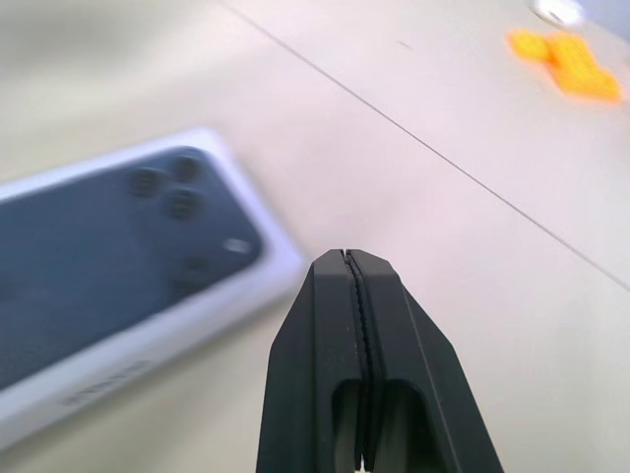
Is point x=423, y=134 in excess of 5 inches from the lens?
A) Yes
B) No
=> A)
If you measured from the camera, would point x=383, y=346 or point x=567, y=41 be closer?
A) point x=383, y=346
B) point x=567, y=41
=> A)
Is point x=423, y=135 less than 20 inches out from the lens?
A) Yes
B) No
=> A)
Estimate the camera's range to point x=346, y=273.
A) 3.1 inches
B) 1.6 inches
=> A)
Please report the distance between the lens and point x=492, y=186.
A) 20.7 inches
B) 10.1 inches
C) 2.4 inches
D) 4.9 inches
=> B)
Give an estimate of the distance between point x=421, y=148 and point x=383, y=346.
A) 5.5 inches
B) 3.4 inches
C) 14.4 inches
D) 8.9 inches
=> D)
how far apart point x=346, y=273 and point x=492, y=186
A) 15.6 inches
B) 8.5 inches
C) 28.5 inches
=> B)
